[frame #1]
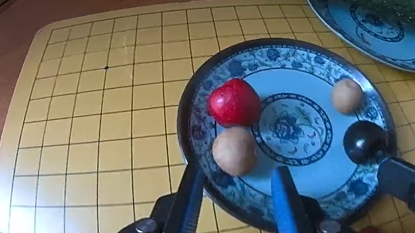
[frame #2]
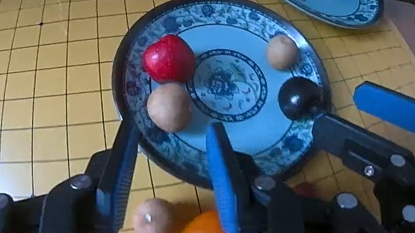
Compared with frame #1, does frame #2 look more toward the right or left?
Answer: right
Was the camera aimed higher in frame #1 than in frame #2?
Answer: yes
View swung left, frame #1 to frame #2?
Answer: no
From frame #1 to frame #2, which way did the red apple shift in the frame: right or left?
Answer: left
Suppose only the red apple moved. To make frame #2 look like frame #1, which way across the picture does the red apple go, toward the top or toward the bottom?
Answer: toward the bottom
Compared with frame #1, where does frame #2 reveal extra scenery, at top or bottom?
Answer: bottom
